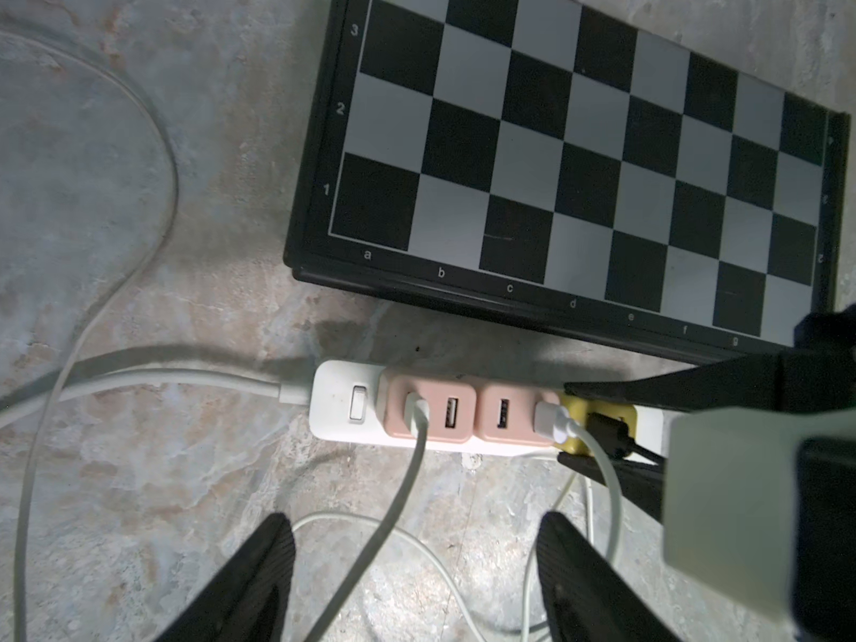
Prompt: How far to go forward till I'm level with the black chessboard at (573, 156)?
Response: 16.7 cm

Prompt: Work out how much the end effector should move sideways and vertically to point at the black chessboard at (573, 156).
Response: 9.4 cm right; 7.6 cm up

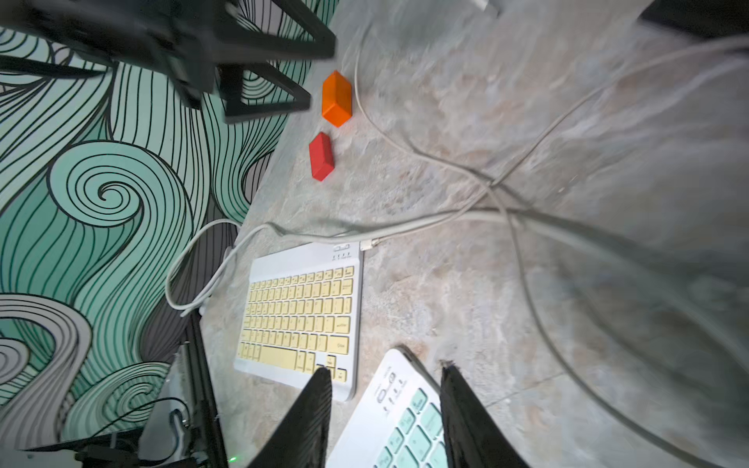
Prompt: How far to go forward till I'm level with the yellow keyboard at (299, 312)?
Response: 16.4 cm

